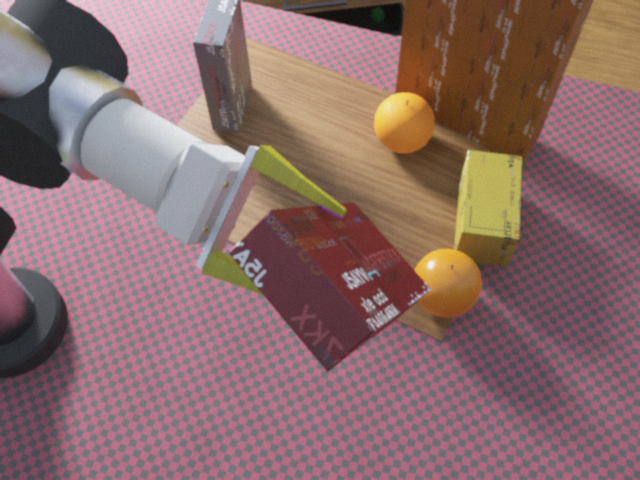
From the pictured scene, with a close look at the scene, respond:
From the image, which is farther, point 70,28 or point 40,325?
point 40,325

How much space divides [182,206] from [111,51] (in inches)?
5.96

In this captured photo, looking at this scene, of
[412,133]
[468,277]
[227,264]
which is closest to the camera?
[227,264]

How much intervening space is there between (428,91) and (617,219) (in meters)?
0.296

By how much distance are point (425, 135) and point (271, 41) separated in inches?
12.18

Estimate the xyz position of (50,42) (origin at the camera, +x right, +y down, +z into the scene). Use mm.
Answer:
(-191, -140, 508)

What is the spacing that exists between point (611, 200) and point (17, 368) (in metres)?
0.757

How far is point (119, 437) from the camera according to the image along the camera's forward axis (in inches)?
31.03

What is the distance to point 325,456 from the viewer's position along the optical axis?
0.775m

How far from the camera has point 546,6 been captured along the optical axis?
0.751 metres

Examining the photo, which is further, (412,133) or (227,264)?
(412,133)

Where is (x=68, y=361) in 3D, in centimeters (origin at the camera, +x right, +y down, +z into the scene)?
(-29.2, 14.1, 83.4)

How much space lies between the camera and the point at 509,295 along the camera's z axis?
86.7 cm

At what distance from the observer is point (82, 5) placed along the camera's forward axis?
113.1 centimetres

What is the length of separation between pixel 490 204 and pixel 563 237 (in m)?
0.126

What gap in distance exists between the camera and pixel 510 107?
35.14 inches

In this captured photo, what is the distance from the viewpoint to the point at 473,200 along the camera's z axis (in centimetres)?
85.3

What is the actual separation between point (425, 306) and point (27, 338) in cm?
45.3

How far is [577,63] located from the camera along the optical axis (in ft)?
7.101

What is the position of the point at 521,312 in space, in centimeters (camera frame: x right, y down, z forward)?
(24.1, 8.7, 85.6)

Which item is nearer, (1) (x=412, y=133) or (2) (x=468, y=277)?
(2) (x=468, y=277)

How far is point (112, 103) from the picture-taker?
502mm

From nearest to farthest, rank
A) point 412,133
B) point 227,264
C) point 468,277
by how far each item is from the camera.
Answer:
point 227,264 → point 468,277 → point 412,133
